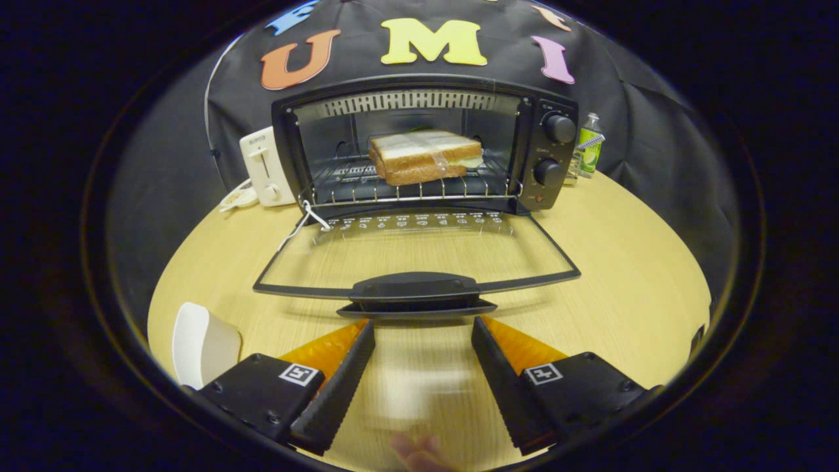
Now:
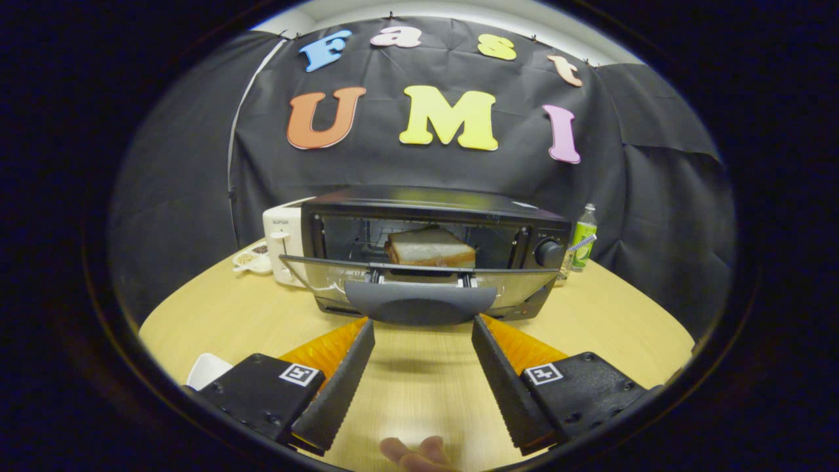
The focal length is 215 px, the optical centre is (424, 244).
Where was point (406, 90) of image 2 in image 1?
[384, 24]
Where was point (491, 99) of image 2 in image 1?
[476, 27]
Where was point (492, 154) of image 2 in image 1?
[482, 69]
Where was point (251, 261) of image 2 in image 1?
[238, 197]
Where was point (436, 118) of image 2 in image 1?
[418, 42]
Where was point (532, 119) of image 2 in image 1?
[521, 44]
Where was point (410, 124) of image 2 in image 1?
[391, 49]
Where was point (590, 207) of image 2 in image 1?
[593, 116]
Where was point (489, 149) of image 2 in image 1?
[478, 64]
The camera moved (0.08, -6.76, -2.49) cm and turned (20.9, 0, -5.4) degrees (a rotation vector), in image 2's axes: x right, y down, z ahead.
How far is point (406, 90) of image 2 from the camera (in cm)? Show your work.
In image 1: (384, 24)
Lens distortion: too large to triangulate
Depth by eye ~ 58.2 cm
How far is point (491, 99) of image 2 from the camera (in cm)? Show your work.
In image 1: (476, 27)
Lens distortion: too large to triangulate
Depth by eye ~ 59.9 cm
